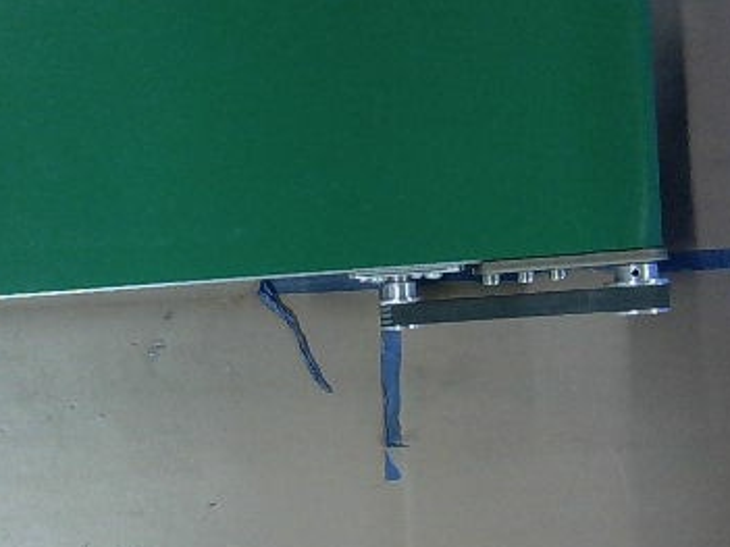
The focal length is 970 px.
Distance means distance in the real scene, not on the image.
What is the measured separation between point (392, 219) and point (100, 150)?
128 millimetres

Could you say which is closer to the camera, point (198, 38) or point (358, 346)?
point (198, 38)

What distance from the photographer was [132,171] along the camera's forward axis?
413 mm

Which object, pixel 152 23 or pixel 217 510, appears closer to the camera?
pixel 152 23

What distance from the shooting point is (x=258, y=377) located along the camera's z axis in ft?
1.585

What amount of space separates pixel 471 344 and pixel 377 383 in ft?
0.167

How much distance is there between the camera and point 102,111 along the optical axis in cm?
41.4

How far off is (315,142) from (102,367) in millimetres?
163

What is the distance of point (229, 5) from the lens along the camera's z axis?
41.8 centimetres

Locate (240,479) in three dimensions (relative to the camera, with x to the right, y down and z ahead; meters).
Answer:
(-0.063, 0.104, 0.481)

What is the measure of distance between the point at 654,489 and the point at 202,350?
238 mm

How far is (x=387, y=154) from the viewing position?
41.9 cm

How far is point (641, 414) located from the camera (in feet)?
1.617

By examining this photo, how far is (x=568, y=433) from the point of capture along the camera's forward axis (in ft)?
1.610

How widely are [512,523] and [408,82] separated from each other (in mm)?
225

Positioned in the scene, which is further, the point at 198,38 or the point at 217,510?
the point at 217,510

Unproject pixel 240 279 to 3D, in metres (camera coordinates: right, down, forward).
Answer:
(-0.054, 0.003, 0.414)

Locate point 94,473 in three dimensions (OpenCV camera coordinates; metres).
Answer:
(-0.137, 0.101, 0.477)

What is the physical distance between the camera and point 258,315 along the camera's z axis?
0.484 metres

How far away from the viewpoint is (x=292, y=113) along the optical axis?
0.418 meters

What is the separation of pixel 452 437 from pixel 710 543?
0.142 meters
